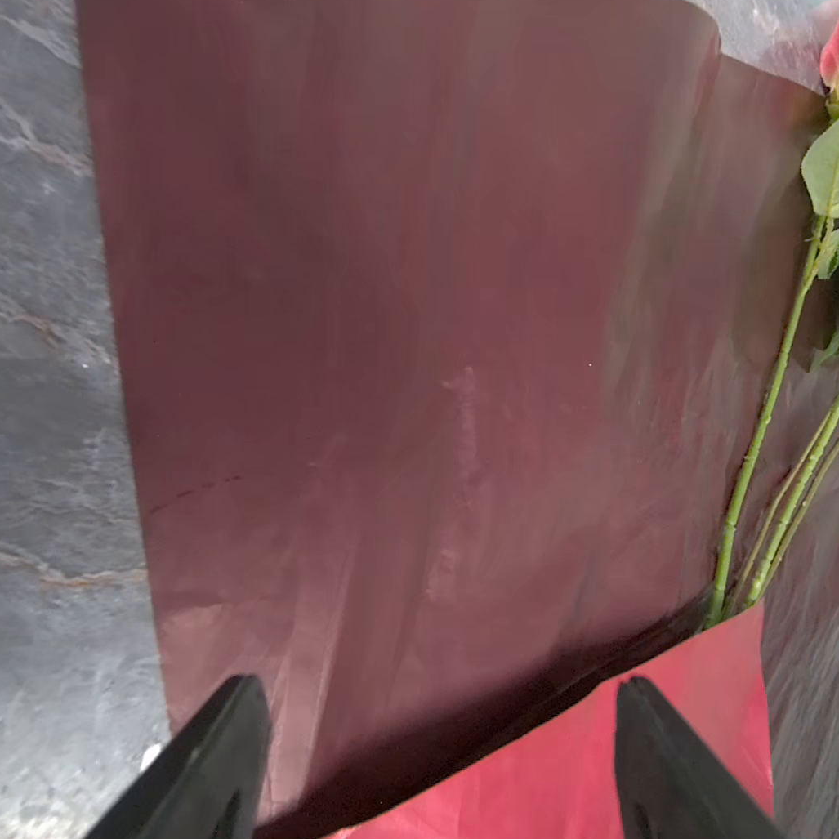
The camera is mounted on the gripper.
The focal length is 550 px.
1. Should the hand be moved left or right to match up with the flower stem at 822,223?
right
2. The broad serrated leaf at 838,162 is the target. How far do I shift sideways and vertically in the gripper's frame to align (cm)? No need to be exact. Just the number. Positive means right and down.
[26, -6]
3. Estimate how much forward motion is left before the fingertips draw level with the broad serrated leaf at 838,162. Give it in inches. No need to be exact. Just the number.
12
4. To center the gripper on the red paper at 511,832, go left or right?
right
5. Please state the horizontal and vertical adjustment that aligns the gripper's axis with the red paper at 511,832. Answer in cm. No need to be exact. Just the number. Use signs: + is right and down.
[3, 12]
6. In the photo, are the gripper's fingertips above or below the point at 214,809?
above
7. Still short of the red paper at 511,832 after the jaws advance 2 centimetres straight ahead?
yes
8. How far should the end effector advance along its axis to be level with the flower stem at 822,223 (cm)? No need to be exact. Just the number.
30
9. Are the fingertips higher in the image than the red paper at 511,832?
yes
